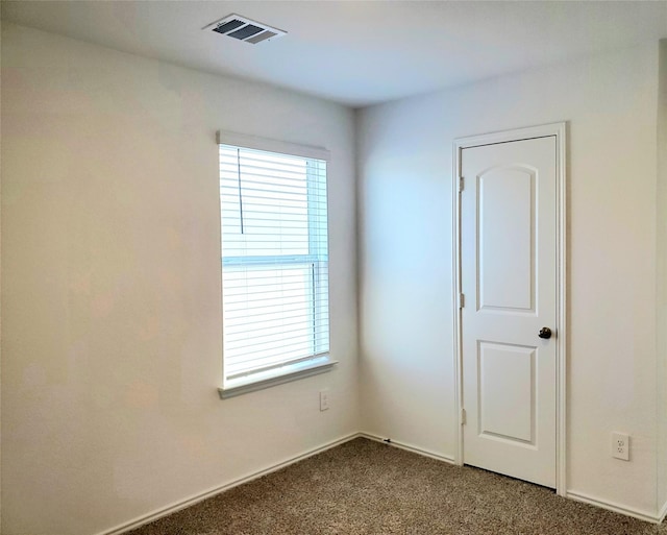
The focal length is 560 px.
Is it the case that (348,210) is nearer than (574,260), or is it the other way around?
(574,260)

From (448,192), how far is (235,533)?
2.24 metres

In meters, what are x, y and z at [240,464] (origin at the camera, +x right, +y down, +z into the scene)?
(-0.54, 1.14, 3.24)

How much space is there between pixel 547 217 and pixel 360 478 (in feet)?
6.05

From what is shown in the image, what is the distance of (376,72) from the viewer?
3.07m

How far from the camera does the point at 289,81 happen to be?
325 cm

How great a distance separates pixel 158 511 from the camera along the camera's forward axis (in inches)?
112

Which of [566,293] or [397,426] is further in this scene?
[397,426]

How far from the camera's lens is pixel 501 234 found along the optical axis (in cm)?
322

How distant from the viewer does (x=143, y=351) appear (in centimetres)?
279

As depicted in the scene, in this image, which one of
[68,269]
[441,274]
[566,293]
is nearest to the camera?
[68,269]

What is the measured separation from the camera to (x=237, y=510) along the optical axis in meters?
2.92

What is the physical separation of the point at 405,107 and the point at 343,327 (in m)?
1.54

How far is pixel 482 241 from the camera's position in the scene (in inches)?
130

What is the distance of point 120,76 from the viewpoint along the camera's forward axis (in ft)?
8.80

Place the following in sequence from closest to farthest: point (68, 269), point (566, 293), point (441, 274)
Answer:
point (68, 269) < point (566, 293) < point (441, 274)

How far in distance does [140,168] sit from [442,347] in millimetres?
2074

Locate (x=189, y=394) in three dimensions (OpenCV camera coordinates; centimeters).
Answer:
(-77, 68, 298)

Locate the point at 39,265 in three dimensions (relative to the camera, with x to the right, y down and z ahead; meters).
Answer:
(-1.28, -0.01, 2.42)

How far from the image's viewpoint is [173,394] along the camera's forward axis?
2.92 m

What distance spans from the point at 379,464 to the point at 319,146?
6.81 feet

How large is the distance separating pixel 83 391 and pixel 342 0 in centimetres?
204
